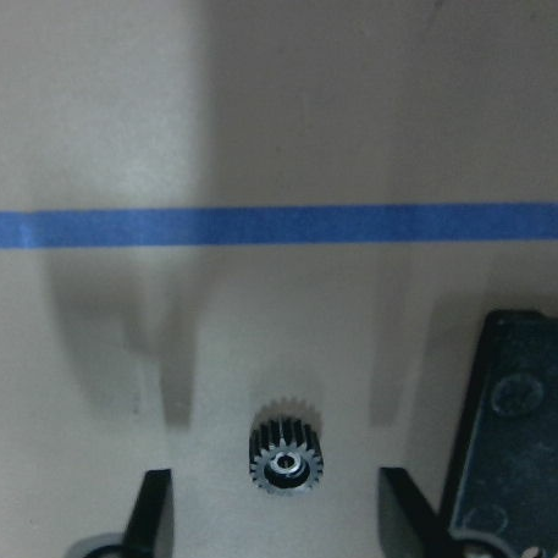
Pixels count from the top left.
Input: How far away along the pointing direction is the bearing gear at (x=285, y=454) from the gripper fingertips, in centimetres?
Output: 0.8 cm
